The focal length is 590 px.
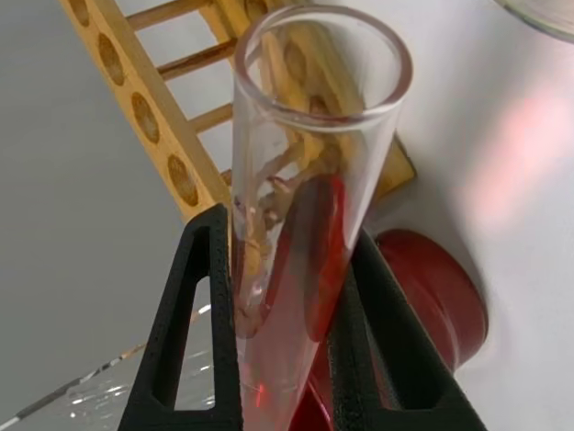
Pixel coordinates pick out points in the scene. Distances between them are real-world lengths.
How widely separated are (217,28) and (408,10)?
0.118 metres

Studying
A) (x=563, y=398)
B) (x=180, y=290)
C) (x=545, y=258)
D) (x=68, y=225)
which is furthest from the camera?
(x=68, y=225)

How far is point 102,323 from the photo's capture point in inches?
15.82

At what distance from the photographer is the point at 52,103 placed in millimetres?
433

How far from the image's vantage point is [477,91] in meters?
0.216

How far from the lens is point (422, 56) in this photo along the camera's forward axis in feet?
0.748

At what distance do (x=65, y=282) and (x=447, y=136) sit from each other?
0.283m

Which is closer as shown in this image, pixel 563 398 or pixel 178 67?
pixel 563 398

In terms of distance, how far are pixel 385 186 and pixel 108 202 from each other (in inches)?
9.55

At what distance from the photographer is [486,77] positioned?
0.688ft

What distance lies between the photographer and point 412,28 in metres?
0.226

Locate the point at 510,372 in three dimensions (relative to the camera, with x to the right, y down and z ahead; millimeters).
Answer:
(97, 69, 267)

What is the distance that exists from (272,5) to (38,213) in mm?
241

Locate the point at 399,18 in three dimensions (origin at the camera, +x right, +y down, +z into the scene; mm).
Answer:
(41, -72, 229)

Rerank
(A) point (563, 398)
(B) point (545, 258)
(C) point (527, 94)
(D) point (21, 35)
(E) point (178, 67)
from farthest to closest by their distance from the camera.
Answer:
(D) point (21, 35) > (E) point (178, 67) > (A) point (563, 398) > (B) point (545, 258) > (C) point (527, 94)

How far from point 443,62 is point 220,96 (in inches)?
7.06

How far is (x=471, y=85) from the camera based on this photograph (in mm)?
216

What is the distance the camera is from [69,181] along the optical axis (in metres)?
0.422

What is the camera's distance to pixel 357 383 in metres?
0.086

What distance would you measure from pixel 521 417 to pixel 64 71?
382 mm

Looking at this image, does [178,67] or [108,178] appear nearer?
[178,67]

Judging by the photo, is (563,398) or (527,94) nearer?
(527,94)

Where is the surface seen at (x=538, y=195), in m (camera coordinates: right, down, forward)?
(0.086, -0.007, 0.215)
